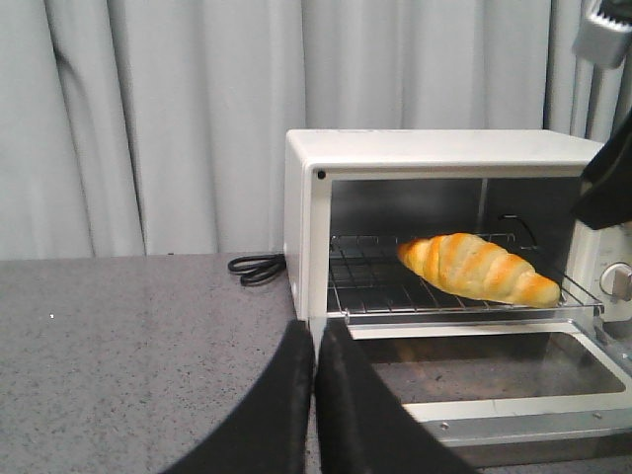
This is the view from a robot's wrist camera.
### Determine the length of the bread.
roughly 0.155 m

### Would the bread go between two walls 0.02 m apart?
no

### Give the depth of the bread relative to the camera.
roughly 0.449 m

